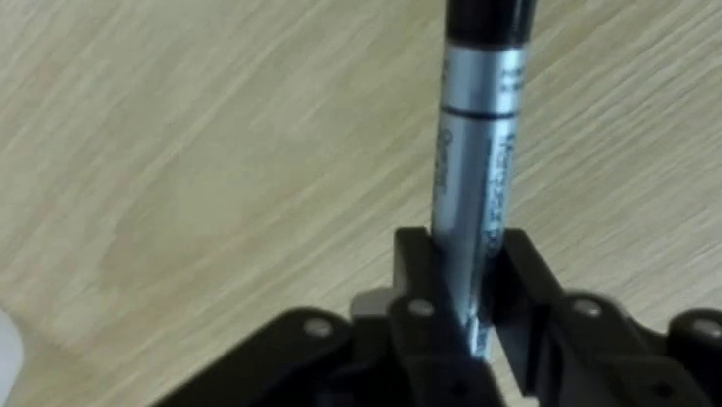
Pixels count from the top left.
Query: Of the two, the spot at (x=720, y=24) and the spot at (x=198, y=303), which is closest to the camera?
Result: spot at (x=720, y=24)
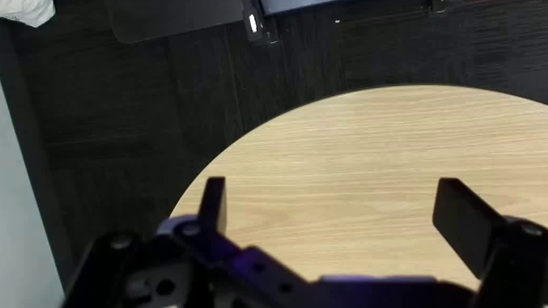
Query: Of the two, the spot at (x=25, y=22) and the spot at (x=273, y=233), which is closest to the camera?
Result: spot at (x=273, y=233)
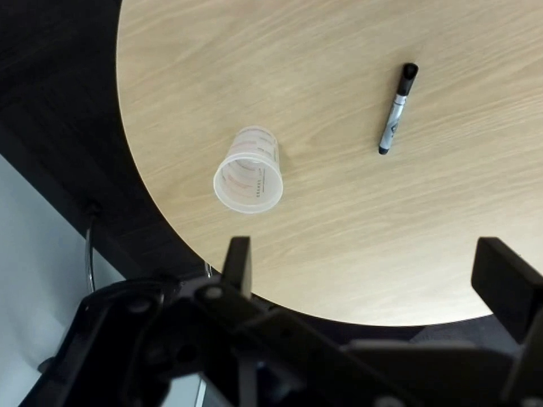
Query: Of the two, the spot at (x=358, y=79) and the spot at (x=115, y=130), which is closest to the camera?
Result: spot at (x=358, y=79)
